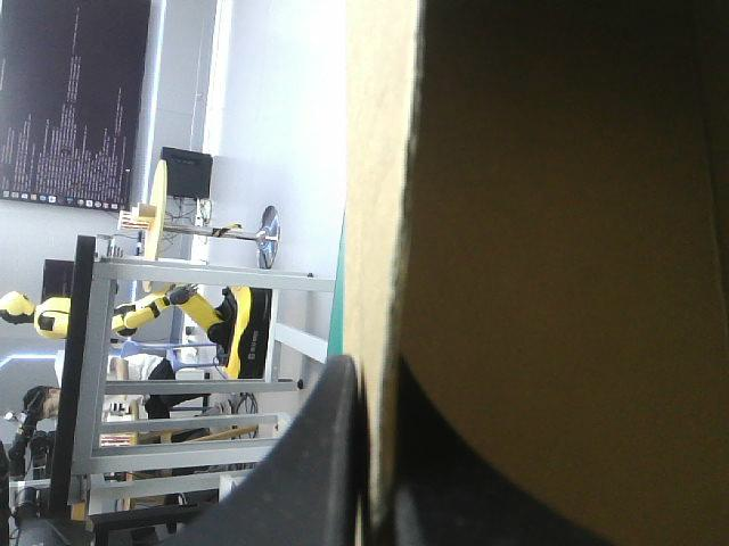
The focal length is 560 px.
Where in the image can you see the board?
(547, 228)

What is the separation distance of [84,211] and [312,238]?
117.14 inches

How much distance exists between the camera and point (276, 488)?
70 millimetres

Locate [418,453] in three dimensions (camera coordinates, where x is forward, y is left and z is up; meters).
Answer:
(0.078, -0.008, -0.029)

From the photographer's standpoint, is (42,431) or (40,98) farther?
(40,98)

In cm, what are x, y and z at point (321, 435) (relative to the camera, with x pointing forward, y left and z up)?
(8.4, 0.6, -2.8)

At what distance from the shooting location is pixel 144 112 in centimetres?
505.9

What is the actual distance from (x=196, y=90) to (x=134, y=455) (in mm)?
4135

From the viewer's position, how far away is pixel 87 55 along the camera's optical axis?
4830mm

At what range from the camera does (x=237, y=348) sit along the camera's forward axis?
3.417 m

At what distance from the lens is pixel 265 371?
3.178 m

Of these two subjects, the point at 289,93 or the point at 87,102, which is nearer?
the point at 289,93

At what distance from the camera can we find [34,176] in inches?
188.02

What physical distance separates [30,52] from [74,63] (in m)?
0.327

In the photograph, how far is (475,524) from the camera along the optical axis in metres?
0.060

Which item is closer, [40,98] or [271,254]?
[271,254]

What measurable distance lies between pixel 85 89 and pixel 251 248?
2.319m

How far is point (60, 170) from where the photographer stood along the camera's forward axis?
4864 millimetres
